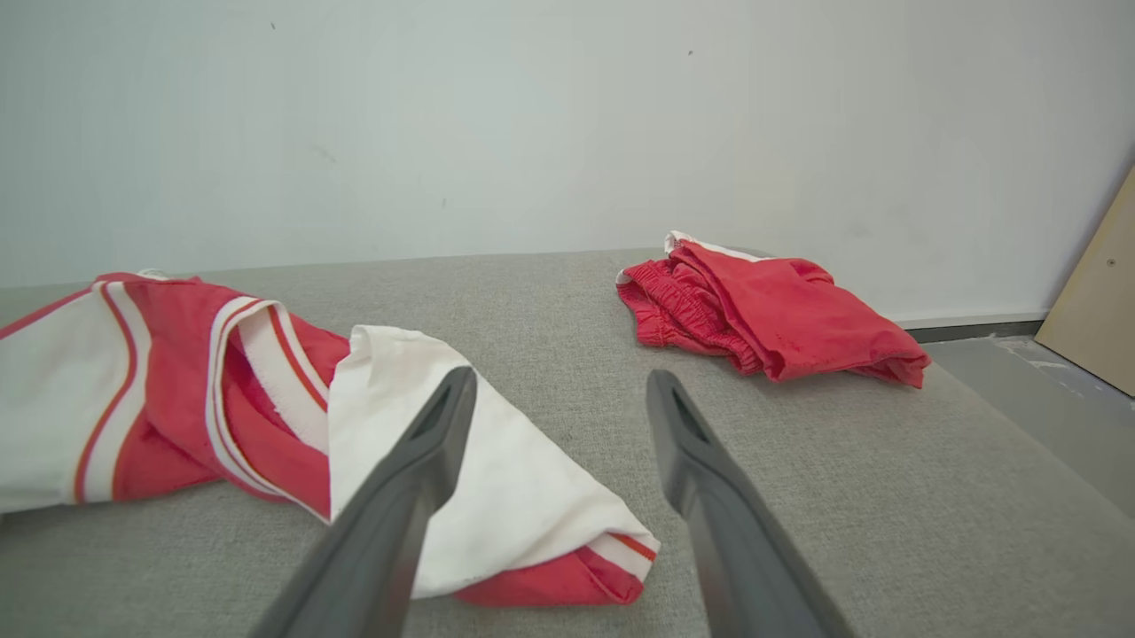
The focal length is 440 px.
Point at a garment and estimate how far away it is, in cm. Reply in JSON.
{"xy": [723, 302], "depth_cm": 27.1}
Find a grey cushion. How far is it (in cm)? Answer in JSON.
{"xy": [963, 541], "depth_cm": 18.1}
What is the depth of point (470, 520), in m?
0.158
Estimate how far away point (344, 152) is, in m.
0.640
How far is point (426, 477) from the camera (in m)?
0.078
